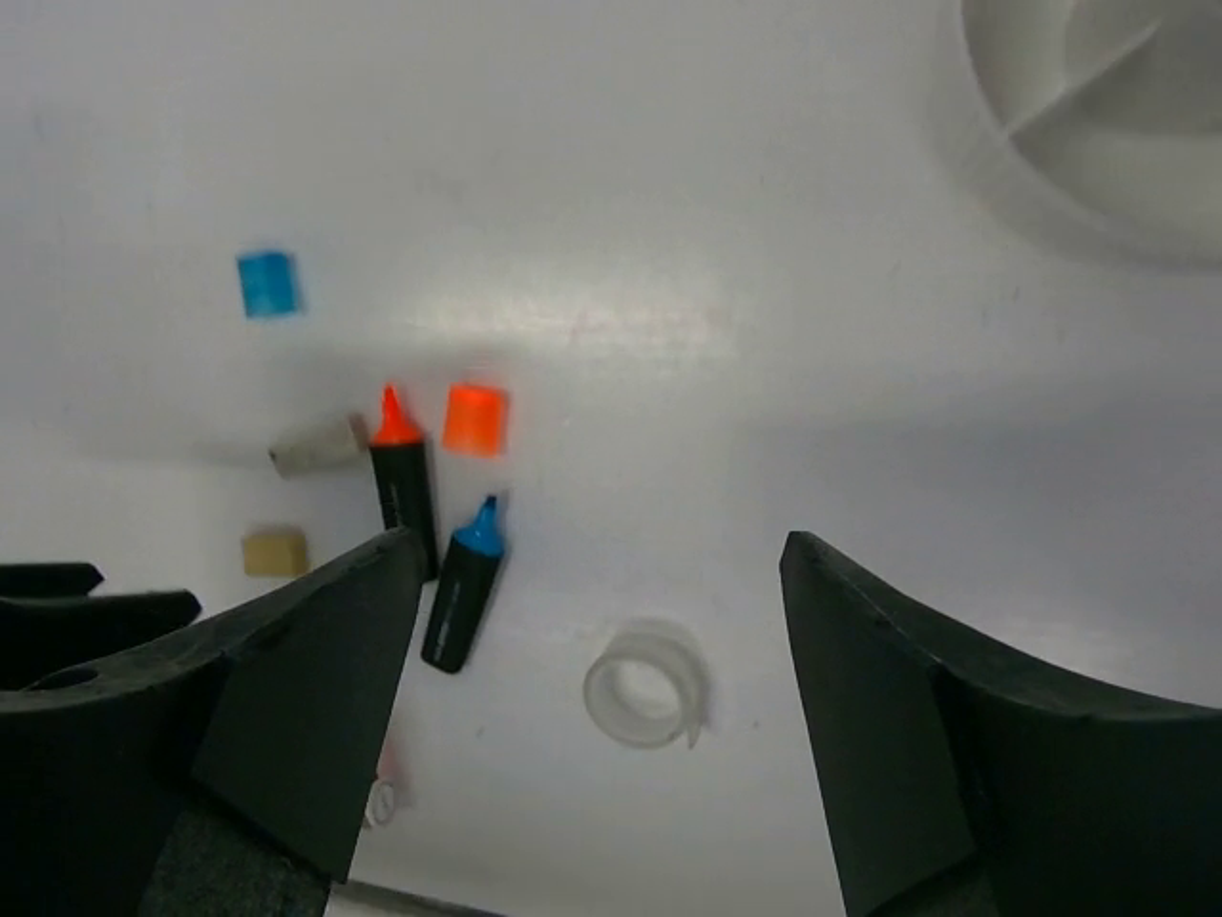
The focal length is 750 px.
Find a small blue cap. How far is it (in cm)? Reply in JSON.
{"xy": [264, 272], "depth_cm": 37.1}
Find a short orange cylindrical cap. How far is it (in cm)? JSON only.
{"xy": [478, 409], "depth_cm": 35.1}
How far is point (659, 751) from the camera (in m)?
0.363
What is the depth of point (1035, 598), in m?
0.302
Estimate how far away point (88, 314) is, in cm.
41.8
